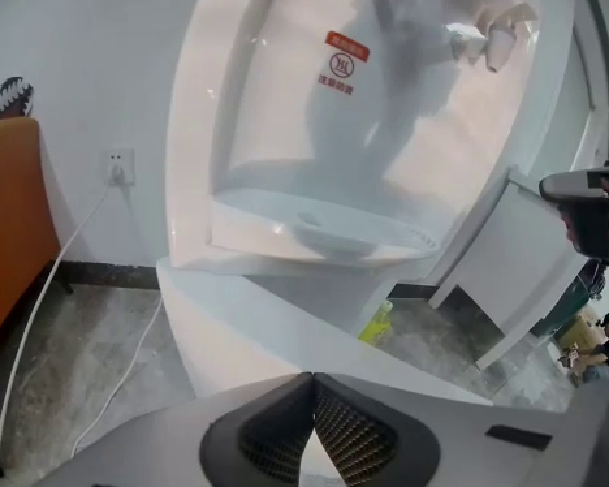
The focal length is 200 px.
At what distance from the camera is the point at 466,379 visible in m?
0.518

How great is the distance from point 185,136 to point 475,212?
108.3cm

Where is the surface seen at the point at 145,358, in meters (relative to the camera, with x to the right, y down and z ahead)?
(-0.402, 0.266, 0.358)

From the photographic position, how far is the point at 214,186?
12.4 cm

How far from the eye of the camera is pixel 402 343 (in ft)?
2.085

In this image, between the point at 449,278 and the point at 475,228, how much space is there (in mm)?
291

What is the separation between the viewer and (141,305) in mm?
487

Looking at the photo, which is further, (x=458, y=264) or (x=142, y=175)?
(x=458, y=264)

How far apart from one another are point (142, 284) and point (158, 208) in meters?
0.276

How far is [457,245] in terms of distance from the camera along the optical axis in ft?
2.739

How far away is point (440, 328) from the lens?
0.763 m

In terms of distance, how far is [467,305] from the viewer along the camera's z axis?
0.952m

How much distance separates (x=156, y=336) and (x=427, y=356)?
3.018 feet

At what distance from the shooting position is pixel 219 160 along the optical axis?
12.1 centimetres

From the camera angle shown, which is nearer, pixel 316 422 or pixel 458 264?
pixel 316 422

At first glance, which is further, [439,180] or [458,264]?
[458,264]

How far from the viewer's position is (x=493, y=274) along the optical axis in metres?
0.658

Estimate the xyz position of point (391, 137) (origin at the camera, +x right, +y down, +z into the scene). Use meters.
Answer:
(0.075, -0.097, 0.161)

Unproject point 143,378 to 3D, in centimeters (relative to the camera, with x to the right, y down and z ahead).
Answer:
(-38.3, 29.4, 31.7)

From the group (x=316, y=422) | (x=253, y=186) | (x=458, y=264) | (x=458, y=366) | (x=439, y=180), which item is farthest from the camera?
(x=458, y=264)

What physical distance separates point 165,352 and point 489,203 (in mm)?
1343

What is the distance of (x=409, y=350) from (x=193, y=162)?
809 mm

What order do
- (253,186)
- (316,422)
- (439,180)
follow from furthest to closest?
(439,180) > (253,186) > (316,422)
